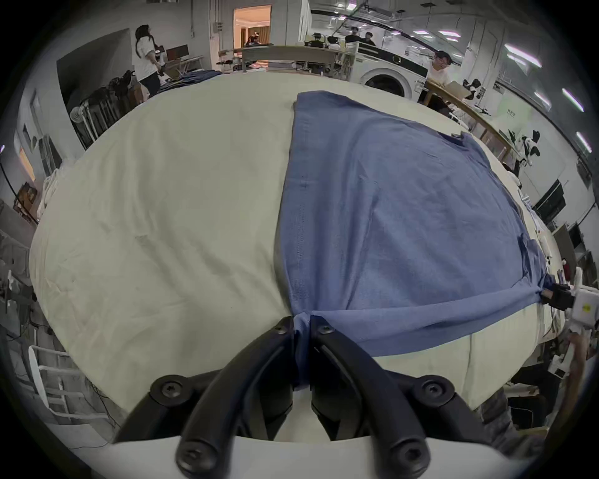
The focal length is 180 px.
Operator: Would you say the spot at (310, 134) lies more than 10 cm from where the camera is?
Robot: yes
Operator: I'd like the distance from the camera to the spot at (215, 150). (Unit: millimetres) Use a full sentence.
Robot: The spot at (215, 150) has a depth from the camera of 195 mm.
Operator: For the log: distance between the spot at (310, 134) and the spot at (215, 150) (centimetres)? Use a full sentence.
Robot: From the spot at (310, 134) to the spot at (215, 150) it is 13.3 cm.
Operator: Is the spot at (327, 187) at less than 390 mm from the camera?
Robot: yes
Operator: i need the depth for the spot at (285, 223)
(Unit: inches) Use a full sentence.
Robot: The spot at (285, 223) appears at a camera distance of 6.1 in.
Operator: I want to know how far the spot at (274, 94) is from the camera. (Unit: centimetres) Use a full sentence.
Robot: The distance between the lens and the spot at (274, 94) is 33.7 cm.
